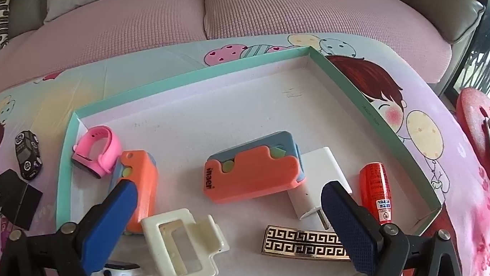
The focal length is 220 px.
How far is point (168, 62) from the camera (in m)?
0.294
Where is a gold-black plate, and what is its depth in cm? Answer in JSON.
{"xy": [302, 241], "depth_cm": 12.2}
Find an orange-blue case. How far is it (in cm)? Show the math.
Pixel: (251, 172)
Edge pixels: (244, 143), (258, 197)
Span in the image = √((258 − 244)² + (197 − 143)²) = 56 px
Real span ≈ 3.9 cm
Distance = focal length × real span / span in the image = 220 × 3.9 / 56 = 15.3 cm
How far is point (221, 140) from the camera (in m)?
0.199
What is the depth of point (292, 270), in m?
0.121
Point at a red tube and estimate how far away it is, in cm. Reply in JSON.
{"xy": [377, 193], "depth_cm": 13.3}
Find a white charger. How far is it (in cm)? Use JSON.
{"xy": [317, 183], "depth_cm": 13.7}
